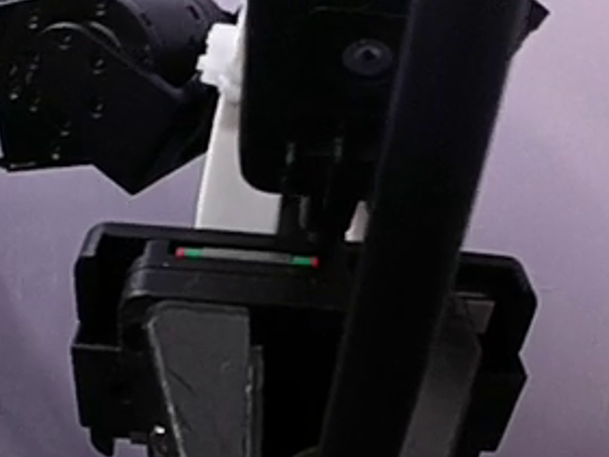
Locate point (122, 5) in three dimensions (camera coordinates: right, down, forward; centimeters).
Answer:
(-5.4, -6.7, 21.0)

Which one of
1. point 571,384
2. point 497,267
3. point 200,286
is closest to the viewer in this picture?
point 200,286

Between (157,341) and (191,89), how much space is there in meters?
0.105

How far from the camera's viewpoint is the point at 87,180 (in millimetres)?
523

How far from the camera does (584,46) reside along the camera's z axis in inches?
20.02

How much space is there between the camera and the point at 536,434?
0.614 m

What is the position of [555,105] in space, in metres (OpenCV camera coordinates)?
(0.184, -0.093, 0.522)

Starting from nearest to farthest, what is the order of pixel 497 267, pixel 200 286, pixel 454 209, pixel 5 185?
pixel 454 209 → pixel 200 286 → pixel 497 267 → pixel 5 185

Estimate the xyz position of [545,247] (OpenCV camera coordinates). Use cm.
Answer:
(18.7, 1.3, 55.9)

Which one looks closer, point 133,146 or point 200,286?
point 200,286

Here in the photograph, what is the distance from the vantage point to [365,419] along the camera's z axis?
0.079 meters

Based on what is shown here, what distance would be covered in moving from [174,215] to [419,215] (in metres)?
0.478

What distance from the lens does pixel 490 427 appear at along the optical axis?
0.166 m

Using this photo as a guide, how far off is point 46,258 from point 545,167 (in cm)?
38.2

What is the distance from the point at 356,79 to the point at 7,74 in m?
0.163

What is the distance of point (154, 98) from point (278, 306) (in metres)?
0.097

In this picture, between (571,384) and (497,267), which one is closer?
(497,267)

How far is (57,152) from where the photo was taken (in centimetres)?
22.7

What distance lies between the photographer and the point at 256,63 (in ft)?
0.332

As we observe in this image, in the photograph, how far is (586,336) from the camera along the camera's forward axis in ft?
1.925

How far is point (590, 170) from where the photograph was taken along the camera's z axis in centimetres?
54.0

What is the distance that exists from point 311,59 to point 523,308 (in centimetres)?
8.9
